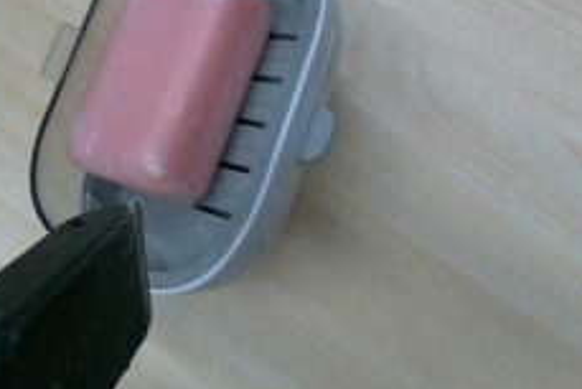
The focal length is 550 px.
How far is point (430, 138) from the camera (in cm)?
23.1
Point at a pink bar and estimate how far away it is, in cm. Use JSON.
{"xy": [156, 120], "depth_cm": 17.3}
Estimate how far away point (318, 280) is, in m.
0.224
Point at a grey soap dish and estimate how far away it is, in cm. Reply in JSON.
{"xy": [222, 242], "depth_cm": 17.1}
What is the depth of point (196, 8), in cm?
17.6
